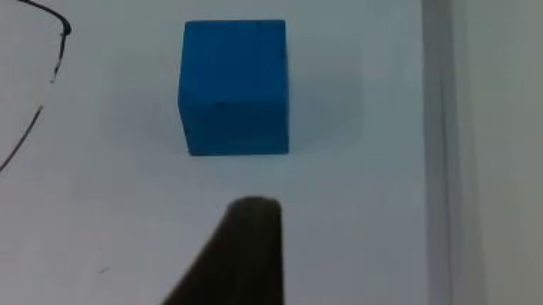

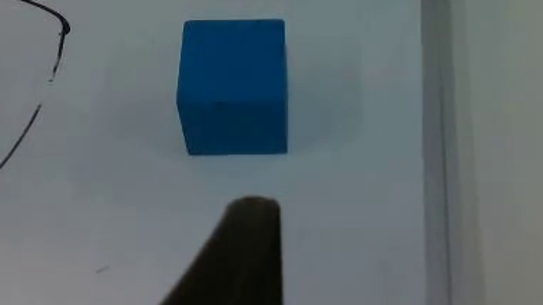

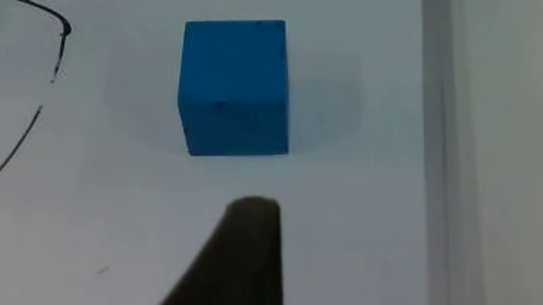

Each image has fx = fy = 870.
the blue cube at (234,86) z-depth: 15.5 in
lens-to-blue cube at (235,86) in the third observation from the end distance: 15.5 in
